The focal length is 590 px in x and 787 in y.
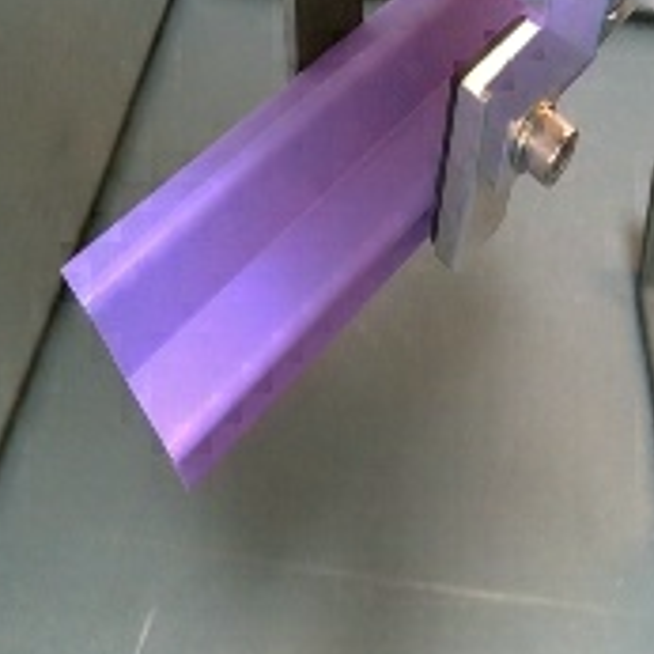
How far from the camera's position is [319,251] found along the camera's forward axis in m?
0.135

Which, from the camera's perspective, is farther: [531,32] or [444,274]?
[444,274]

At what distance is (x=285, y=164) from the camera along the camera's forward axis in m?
0.140

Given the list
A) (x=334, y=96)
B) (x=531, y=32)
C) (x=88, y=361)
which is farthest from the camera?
(x=88, y=361)

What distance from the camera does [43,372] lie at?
0.248 meters

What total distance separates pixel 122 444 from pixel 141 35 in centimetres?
17.5

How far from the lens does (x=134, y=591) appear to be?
21.1 centimetres

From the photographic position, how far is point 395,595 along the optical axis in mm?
207

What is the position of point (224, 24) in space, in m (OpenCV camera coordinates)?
(-0.059, -0.132, 0.339)

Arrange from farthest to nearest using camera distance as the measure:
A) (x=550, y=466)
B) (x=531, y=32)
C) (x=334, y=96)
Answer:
(x=550, y=466) → (x=334, y=96) → (x=531, y=32)

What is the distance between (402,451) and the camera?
228mm

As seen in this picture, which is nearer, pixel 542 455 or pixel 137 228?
pixel 137 228

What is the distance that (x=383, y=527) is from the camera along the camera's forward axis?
0.217m

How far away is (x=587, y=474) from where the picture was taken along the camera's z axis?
0.221 metres

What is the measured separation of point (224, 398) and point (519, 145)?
70 mm

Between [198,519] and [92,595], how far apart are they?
0.129 ft

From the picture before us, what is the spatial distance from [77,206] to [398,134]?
17.5 centimetres

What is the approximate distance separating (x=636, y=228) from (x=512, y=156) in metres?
0.184

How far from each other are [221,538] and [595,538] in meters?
0.134

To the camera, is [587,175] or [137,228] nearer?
[137,228]

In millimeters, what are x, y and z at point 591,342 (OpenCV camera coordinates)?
(111, 5, 244)

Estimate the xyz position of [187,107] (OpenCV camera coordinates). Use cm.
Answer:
(-7.4, -8.7, 31.1)

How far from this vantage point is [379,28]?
157 millimetres
